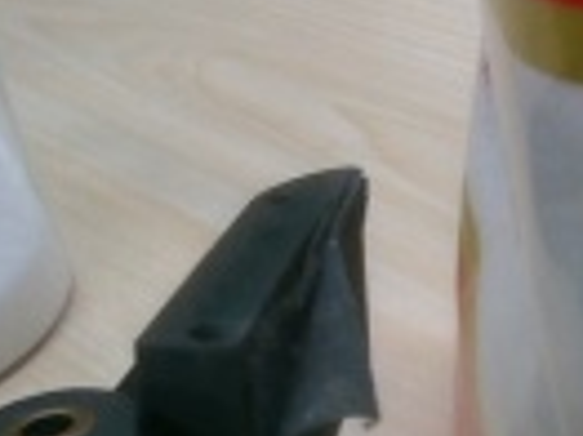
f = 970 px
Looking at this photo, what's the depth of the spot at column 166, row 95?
Approximately 14 in.

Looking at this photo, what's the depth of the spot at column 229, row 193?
Approximately 12 in.

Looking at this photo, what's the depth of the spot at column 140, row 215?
Approximately 12 in.

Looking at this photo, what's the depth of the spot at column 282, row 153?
Approximately 13 in.

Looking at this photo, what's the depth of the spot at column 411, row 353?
Approximately 9 in.

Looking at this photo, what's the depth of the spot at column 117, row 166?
Approximately 13 in.

